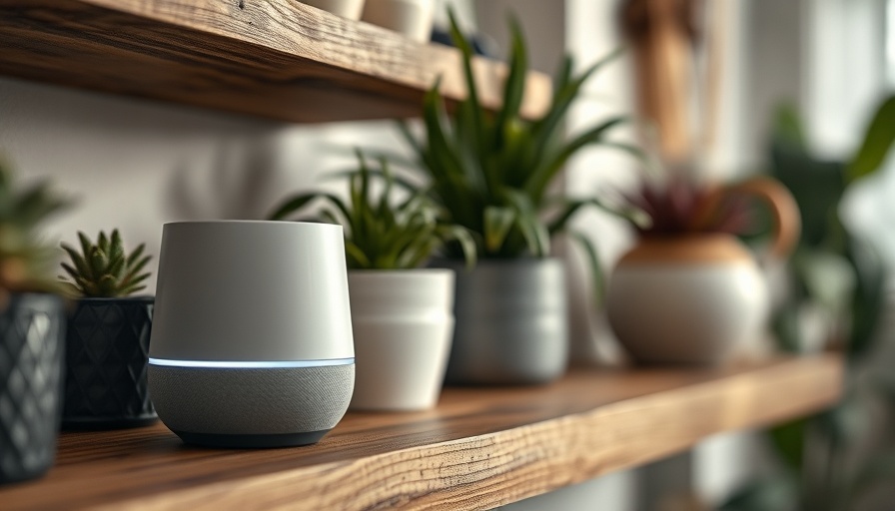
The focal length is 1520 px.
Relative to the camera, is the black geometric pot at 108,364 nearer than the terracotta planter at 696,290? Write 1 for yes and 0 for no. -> 1
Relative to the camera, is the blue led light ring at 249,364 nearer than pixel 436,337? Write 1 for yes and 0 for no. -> 1
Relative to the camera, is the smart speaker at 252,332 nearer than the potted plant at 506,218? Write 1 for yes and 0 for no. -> 1
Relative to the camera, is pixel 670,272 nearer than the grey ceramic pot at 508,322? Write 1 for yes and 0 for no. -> 0
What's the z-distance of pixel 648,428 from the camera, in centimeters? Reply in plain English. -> Seen from the camera, pixel 648,428 lies at a depth of 102.7 cm.
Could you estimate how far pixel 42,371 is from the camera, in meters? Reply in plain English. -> In this image, the depth of pixel 42,371 is roughly 0.680 m.
